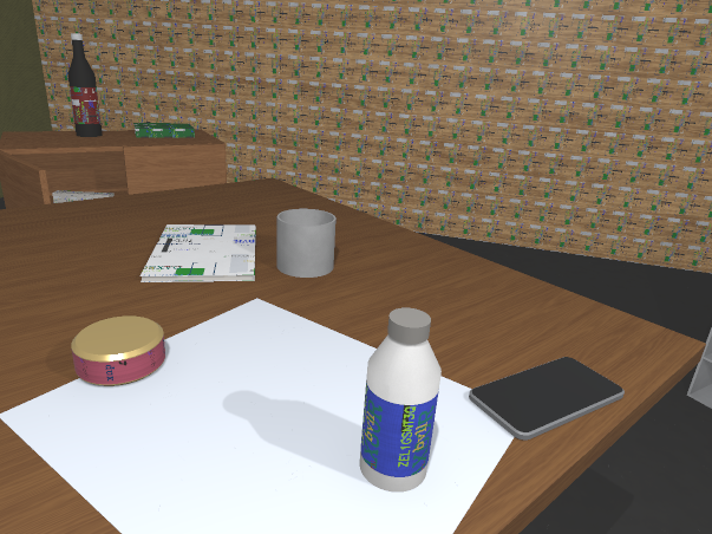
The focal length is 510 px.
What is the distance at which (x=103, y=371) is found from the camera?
1.570 ft

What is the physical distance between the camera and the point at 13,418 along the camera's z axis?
1.444 feet

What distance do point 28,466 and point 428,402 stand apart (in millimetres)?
311

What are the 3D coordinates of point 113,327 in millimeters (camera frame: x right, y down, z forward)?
(-249, 62, 522)

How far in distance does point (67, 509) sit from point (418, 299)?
1.551 feet

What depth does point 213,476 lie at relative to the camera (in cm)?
39.6

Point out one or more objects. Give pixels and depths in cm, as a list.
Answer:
- mug [306,242]: 73.4 cm
- bottle [400,404]: 36.3 cm
- phone [544,397]: 50.5 cm
- can [118,351]: 48.3 cm

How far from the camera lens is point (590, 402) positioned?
1.650ft

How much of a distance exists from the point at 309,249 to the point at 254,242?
0.151 meters

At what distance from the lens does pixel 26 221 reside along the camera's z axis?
2.968ft

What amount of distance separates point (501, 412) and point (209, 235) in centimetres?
57.9

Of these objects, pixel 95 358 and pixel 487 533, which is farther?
pixel 95 358

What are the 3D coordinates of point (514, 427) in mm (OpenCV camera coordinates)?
(142, 144, 461)

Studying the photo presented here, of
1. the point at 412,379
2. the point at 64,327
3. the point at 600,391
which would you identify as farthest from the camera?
the point at 64,327

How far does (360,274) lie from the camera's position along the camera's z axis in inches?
30.65

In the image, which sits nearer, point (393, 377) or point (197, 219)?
point (393, 377)

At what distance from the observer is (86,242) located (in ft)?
2.719

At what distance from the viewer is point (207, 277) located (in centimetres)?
72.1
